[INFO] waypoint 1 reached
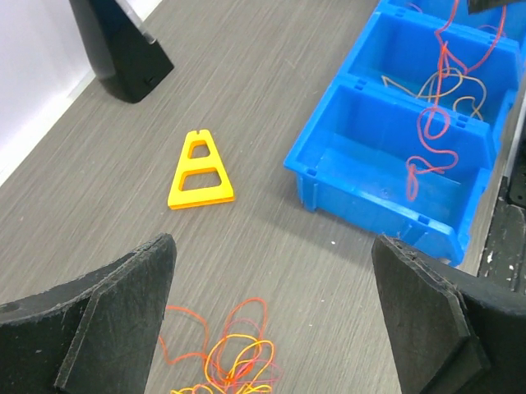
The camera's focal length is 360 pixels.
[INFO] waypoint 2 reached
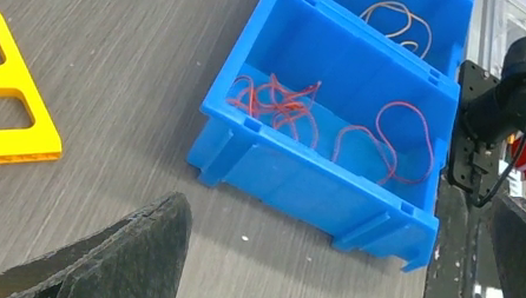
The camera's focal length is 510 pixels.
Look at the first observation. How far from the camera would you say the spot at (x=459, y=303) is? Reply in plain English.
About 0.078 m from the camera.

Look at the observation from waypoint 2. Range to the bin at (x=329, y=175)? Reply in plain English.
It's 0.376 m away.

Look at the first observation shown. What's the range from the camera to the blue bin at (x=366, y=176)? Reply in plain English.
The camera is 0.527 m from the blue bin at (x=366, y=176).

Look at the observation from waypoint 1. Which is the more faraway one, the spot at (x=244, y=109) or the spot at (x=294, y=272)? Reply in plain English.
I think the spot at (x=244, y=109).

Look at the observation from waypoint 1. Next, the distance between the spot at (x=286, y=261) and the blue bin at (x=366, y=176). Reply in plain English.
I get 0.177 m.

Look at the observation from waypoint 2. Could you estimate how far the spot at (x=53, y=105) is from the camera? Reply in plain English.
Estimated at 0.439 m.

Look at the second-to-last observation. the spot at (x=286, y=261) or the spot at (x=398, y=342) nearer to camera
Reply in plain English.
The spot at (x=398, y=342) is in front.

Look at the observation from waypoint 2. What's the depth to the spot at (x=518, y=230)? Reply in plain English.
I'd estimate 0.117 m.

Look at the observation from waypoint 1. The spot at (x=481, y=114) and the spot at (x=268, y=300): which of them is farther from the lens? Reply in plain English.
The spot at (x=481, y=114) sits farther back.

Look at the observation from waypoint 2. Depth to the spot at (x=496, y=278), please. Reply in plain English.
The camera is 0.532 m from the spot at (x=496, y=278).

